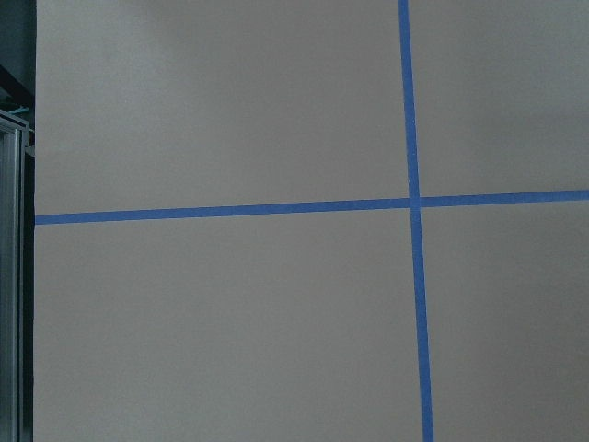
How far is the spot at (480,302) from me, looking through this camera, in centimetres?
approximately 40.5 cm
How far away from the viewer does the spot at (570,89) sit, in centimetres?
approximately 41.2 cm
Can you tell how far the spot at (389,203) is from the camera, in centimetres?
approximately 41.9 cm
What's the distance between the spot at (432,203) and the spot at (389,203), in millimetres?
approximately 40 mm
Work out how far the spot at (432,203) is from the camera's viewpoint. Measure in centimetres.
approximately 41.6 cm
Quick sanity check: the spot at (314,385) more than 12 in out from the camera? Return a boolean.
true
